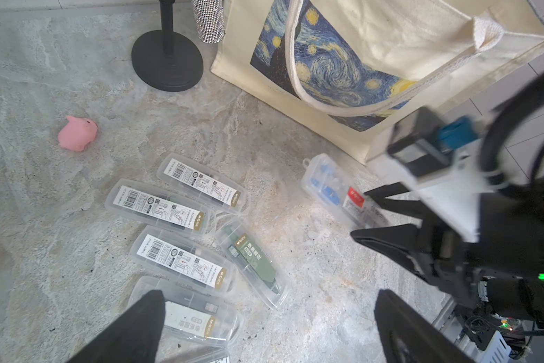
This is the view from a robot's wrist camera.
### In a straight line, how far is the microphone stand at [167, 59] from the fingertips?
Options: 39.8 cm | 23.2 cm
39.8 cm

### How much further along its pointing direction must the tool tip go to reach the level of the pink pig toy?
Options: 21.9 cm | 47.4 cm
21.9 cm

### Exercise: find the lateral displacement from the fingertips to the pink pig toy.
Options: 24.9 cm right | 24.9 cm left
24.9 cm left

### side-to-side offset of the canvas bag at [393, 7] from fingertips
Options: 11.1 cm right | 11.1 cm left
11.1 cm right

### how far ahead along the gripper direction is the canvas bag
Options: 18.7 cm | 37.7 cm | 76.1 cm | 9.3 cm
18.7 cm

### From the gripper's perspective, how far above or below its aim is the canvas bag?
Options: 11.2 cm down | 11.2 cm up
11.2 cm up

